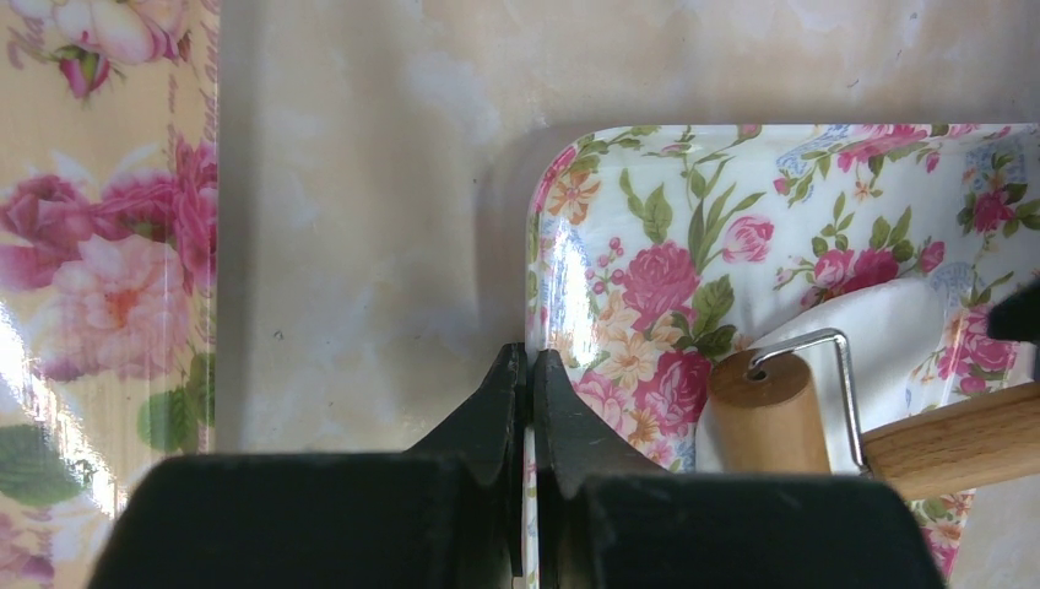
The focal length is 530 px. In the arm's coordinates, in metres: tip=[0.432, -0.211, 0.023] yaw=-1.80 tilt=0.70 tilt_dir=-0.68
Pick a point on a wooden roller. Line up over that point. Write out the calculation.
Wooden roller: pixel (962, 447)
Spot straight below the gripper: (523, 358)
Error right in the image ≈ 0.127 m
Error up in the image ≈ -0.029 m
Image right, in the arm's axes = (cos(yaw), sin(yaw)) = (cos(-1.80), sin(-1.80)) = (-0.227, -0.974)
Image up, in the arm's axes = (-sin(yaw), cos(yaw)) = (0.974, -0.227)
Move = error right · image right + error up · image up = 0.127 · (-0.227, -0.974) + (-0.029) · (0.974, -0.227) = (-0.057, -0.117) m
Goal = tip + move = (0.432, -0.211) + (-0.057, -0.117) = (0.375, -0.328) m
Distance to move = √((-0.057)² + (-0.117)²) = 0.130 m
Lined up already (within 0.02 m)? 0.130 ≥ 0.02, so no
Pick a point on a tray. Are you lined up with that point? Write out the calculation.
Tray: pixel (705, 227)
Spot straight below the gripper: (523, 358)
Error right in the image ≈ 0.057 m
Error up in the image ≈ 0.036 m
Image right, in the arm's axes = (cos(yaw), sin(yaw)) = (cos(-1.80), sin(-1.80)) = (-0.227, -0.974)
Image up, in the arm's axes = (-sin(yaw), cos(yaw)) = (0.974, -0.227)
Move = error right · image right + error up · image up = 0.057 · (-0.227, -0.974) + 0.036 · (0.974, -0.227) = (0.022, -0.064) m
Goal = tip + move = (0.432, -0.211) + (0.022, -0.064) = (0.454, -0.275) m
Distance to move = √(0.022² + (-0.064)²) = 0.068 m
Lined up (within 0.02 m)? 0.068 ≥ 0.02, so no
